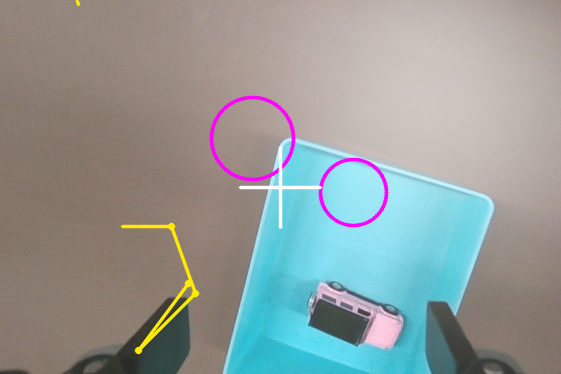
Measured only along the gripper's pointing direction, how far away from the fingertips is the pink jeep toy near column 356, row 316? Approx. 12.7 inches
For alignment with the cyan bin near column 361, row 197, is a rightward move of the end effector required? Yep
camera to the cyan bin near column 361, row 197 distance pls Approx. 21.0 inches
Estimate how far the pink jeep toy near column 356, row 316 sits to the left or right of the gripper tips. 1.5 inches right
